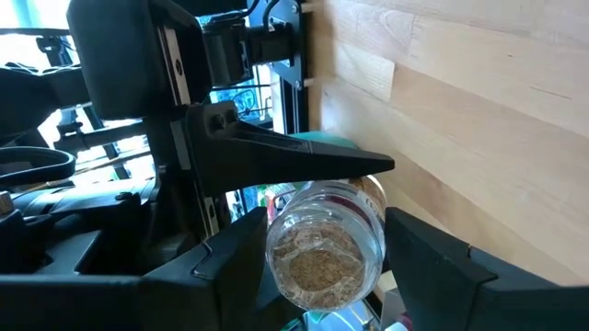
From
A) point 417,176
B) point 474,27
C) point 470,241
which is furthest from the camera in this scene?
point 417,176

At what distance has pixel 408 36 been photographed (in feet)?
0.927

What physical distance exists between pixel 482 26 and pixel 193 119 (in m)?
0.222

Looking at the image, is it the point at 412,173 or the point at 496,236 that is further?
the point at 412,173

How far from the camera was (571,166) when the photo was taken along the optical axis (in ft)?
0.637

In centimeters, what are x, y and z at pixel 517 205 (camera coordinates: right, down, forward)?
(17.7, 3.0, 23.7)

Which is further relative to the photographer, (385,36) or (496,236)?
(385,36)

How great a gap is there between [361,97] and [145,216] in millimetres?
331

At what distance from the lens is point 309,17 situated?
0.436m

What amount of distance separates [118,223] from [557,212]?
10.68 inches

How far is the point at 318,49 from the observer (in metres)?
0.441

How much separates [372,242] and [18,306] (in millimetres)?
84

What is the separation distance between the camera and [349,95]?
409mm

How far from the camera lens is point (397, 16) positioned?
28.6 cm

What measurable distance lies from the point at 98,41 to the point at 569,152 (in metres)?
0.263

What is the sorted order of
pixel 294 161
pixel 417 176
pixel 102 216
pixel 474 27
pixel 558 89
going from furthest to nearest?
1. pixel 417 176
2. pixel 474 27
3. pixel 558 89
4. pixel 294 161
5. pixel 102 216

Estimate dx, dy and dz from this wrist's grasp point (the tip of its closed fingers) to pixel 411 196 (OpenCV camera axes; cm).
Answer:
(12.7, 1.4, 24.5)

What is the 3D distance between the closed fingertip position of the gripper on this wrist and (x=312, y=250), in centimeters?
1.6

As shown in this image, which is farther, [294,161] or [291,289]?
[294,161]

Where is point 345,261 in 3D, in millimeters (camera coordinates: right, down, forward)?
(16, 30, 96)

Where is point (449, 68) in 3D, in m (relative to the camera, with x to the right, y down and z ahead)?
(0.130, -0.085, 0.253)

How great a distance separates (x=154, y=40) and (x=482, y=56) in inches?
9.03

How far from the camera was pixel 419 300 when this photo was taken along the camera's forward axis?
80mm

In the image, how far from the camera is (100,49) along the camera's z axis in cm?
10.0

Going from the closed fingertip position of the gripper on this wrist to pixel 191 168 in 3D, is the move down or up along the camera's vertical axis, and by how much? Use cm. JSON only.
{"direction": "up", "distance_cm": 1.9}

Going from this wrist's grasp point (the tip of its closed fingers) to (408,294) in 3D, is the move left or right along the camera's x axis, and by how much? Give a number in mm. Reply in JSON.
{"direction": "right", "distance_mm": 22}

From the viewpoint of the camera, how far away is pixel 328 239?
9.6 centimetres
